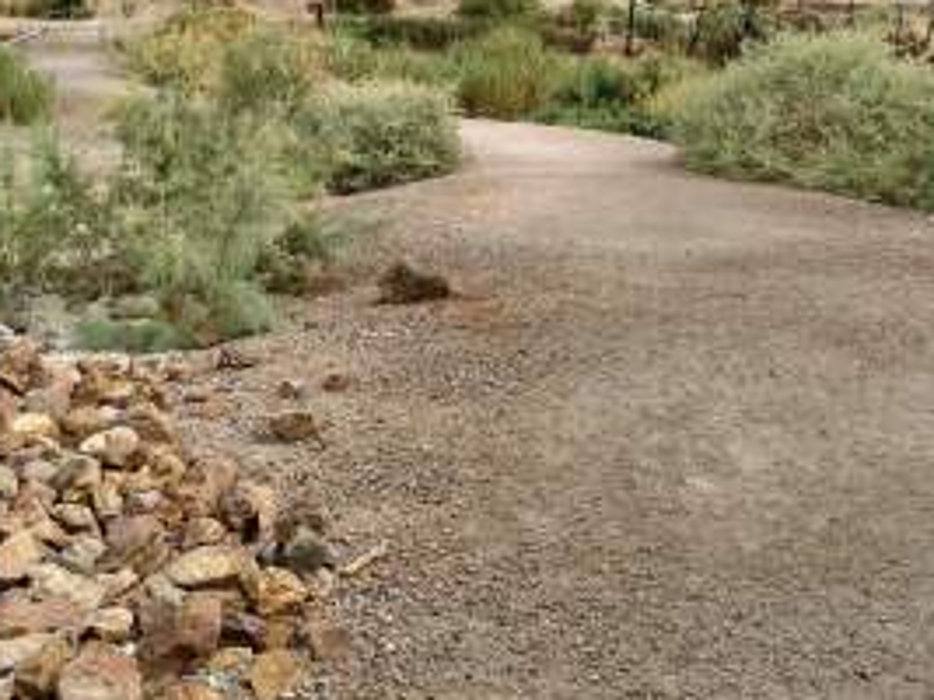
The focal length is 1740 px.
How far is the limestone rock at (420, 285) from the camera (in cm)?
810.2
